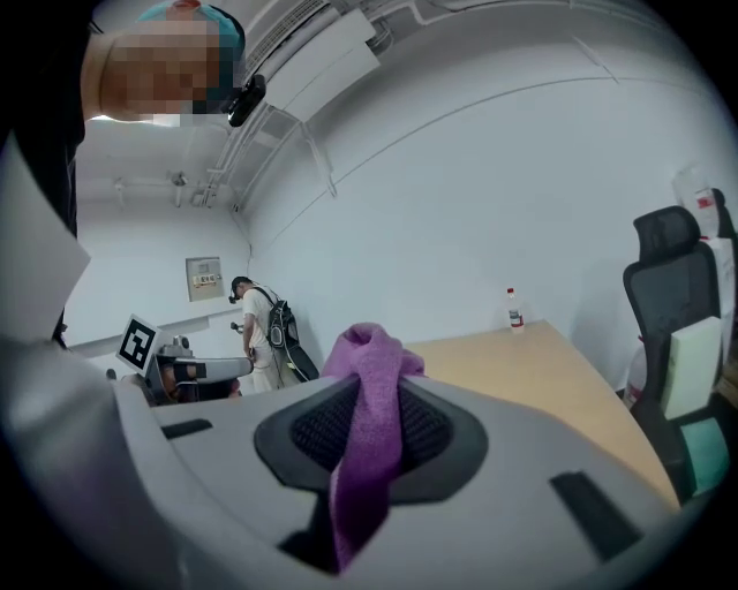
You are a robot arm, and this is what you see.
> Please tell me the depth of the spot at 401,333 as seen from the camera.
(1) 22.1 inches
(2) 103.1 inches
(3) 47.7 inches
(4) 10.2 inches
3
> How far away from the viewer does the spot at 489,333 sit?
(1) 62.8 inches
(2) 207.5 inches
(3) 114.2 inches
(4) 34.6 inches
4
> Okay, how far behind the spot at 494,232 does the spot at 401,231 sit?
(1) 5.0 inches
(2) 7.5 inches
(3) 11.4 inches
3
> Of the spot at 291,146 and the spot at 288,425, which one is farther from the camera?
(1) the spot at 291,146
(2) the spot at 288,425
1
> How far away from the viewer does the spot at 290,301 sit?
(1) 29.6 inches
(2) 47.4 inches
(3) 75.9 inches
3
